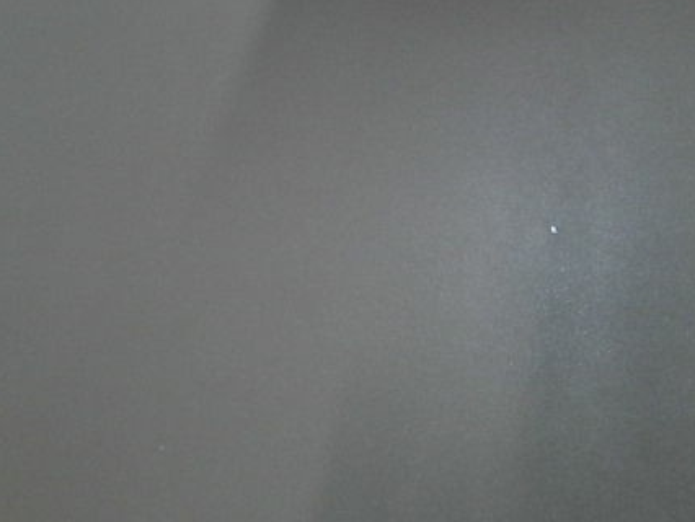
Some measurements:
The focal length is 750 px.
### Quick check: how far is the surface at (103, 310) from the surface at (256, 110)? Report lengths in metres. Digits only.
0.122

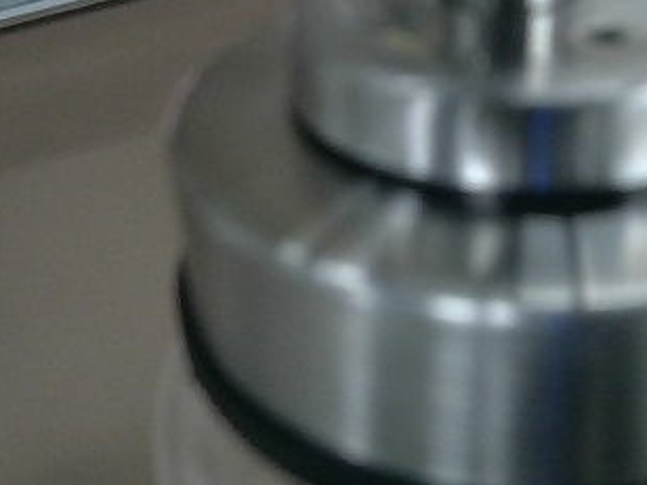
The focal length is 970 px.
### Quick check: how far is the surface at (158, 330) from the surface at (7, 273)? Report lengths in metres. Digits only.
0.051

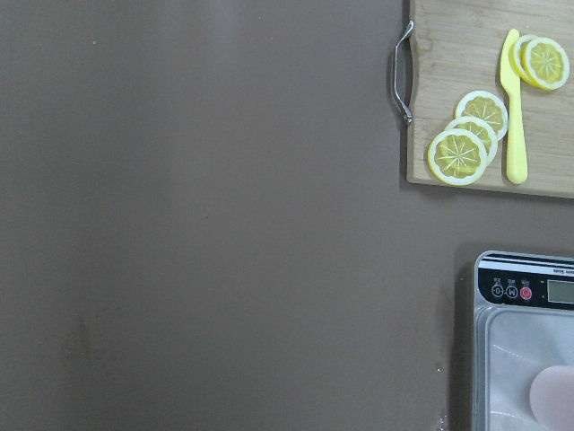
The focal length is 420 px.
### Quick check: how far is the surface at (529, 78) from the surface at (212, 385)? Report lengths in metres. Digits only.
0.443

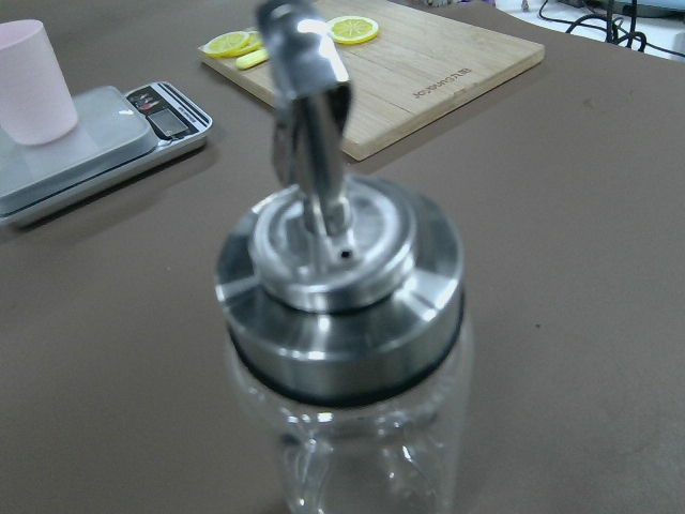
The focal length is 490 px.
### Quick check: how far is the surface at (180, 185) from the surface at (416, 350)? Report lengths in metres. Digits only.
0.377

